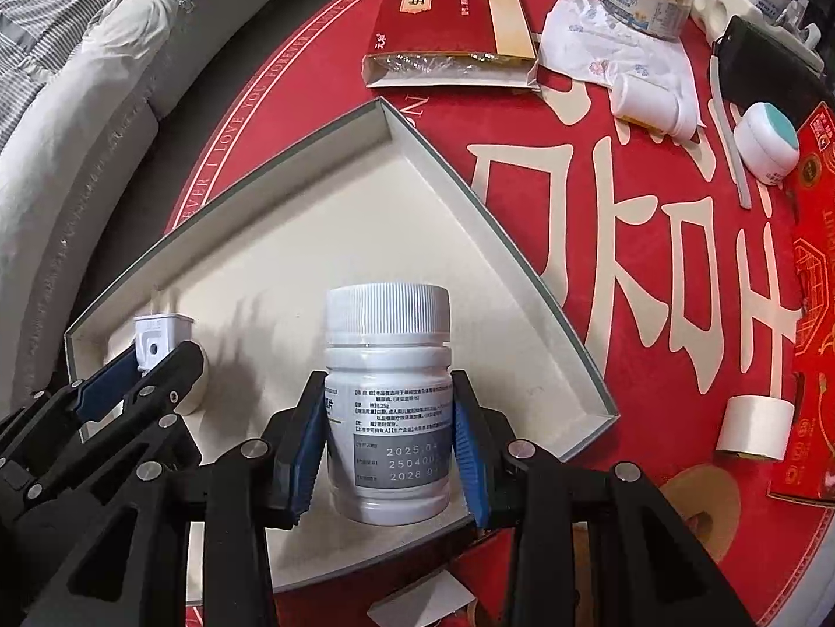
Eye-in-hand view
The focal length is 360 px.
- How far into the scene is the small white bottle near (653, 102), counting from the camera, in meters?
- 0.17 m
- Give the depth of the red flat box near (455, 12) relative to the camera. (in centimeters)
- 23 cm
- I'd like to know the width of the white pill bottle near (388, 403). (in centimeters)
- 4 cm
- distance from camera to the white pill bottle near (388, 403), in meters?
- 0.09 m
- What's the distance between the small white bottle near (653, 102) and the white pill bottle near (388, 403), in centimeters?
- 24 cm
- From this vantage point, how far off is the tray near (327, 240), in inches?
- 8 in
